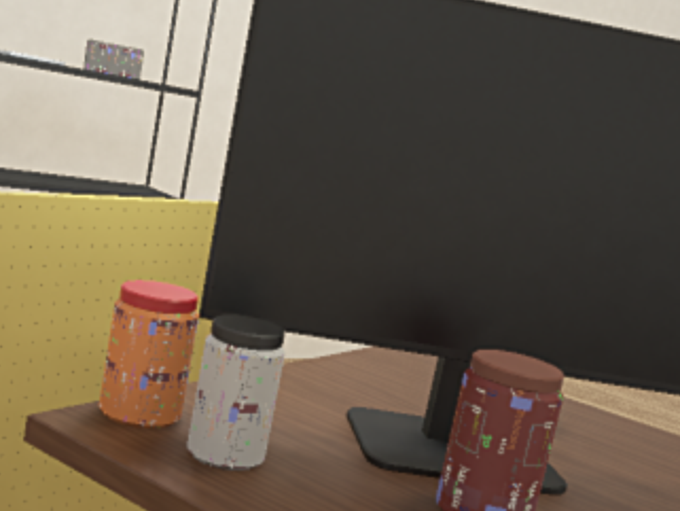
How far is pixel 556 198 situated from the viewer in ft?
3.237

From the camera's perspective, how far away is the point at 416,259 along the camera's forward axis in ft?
3.200

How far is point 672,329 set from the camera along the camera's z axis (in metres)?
1.033

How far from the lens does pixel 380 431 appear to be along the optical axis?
1013 mm

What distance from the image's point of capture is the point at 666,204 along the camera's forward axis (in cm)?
100.6

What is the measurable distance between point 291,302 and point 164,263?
52.5 centimetres

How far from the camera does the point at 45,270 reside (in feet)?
4.034

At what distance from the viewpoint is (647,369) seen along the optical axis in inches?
40.81

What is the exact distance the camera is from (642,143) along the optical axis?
0.990m

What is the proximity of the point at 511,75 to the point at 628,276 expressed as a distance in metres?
0.256

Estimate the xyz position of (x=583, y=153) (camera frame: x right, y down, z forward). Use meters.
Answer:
(0.255, -0.107, 0.983)

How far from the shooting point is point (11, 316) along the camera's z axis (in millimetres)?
1198

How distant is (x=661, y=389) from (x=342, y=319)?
1.220ft

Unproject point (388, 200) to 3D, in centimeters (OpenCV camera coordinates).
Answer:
(5.0, -5.8, 96.0)

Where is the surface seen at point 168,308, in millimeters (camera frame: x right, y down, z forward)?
(-170, 52, 881)
